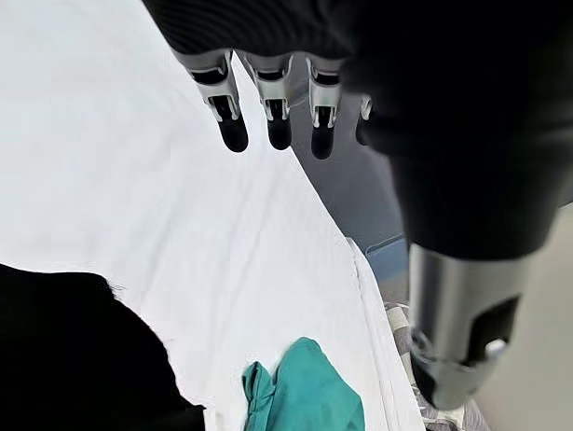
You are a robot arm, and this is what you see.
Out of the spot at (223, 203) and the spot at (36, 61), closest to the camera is the spot at (36, 61).
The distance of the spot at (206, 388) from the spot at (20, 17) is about 34.6 cm.
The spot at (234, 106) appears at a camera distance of 15.9 cm.
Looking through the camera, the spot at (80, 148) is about 23.8 cm away.
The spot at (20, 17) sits 23.8 cm from the camera.
